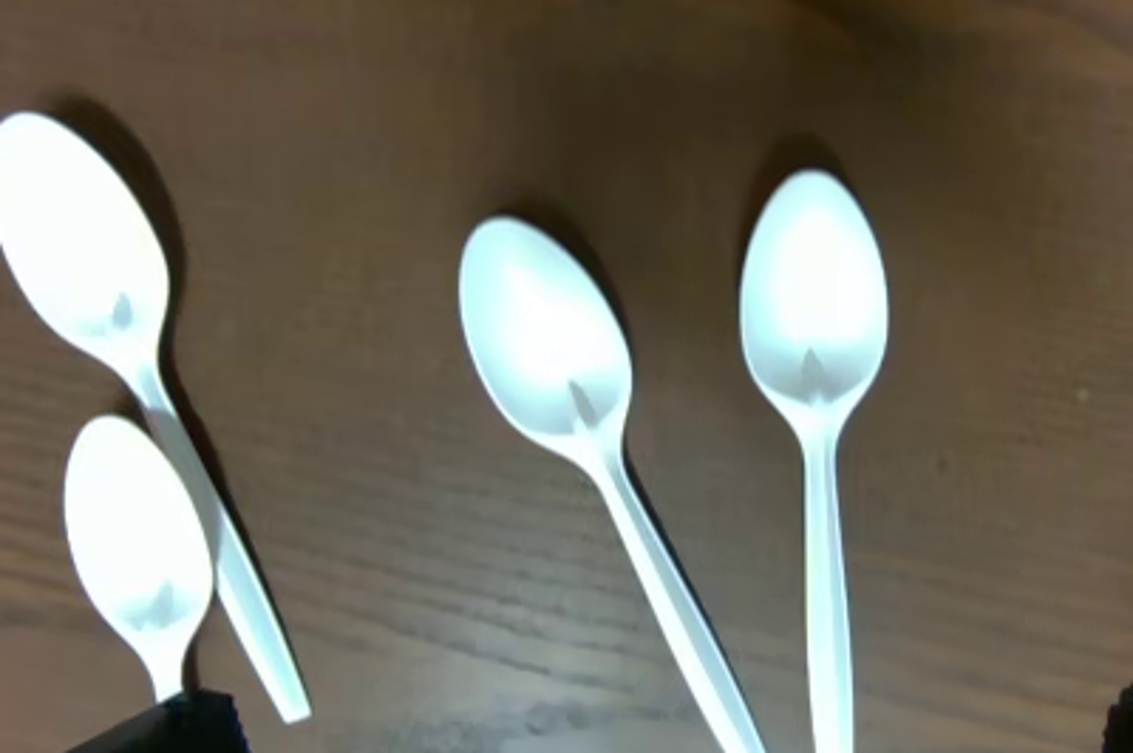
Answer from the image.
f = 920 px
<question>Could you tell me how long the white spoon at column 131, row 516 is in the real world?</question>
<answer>approx. 61 mm</answer>
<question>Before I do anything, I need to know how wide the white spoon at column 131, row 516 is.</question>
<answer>approx. 35 mm</answer>
